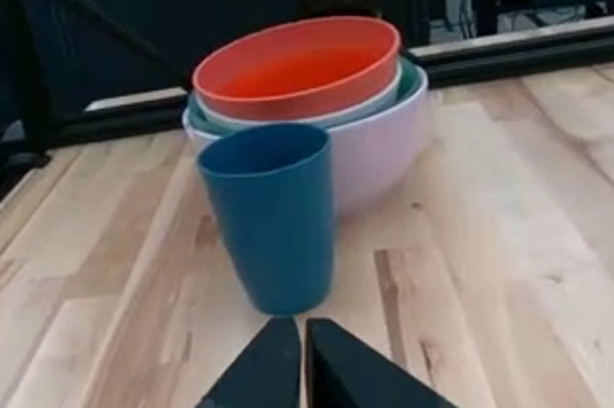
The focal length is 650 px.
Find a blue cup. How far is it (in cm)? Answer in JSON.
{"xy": [262, 222], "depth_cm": 36.2}
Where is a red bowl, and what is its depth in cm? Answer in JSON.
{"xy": [307, 67], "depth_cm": 53.1}
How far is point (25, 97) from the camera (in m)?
0.76
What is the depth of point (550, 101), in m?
0.63
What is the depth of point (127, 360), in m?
0.40
